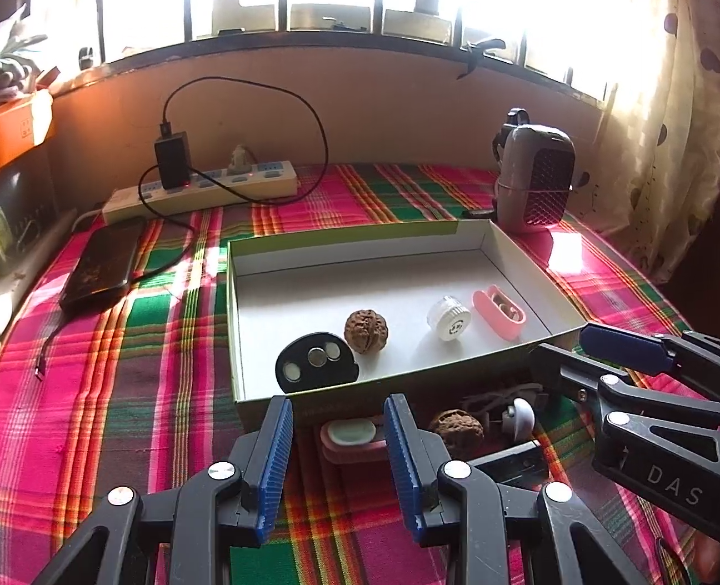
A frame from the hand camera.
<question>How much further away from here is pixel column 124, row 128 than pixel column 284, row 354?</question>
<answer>Around 194 millimetres</answer>
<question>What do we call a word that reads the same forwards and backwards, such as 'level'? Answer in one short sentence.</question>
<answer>Such a word is called a palindrome.</answer>
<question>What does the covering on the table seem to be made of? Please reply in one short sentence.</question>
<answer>It seems to be made of woven fabric.</answer>
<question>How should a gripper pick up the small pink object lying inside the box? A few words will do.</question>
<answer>Gently, by its long sides</answer>
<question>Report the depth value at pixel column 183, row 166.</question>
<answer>Around 361 millimetres</answer>
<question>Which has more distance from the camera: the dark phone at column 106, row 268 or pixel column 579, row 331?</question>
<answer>The dark phone at column 106, row 268</answer>
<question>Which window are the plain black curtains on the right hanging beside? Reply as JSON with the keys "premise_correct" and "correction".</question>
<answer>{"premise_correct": false, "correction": "The curtain on the right is pale with dark spots, not plain black."}</answer>
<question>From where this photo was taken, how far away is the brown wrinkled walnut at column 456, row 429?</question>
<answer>Around 153 millimetres</answer>
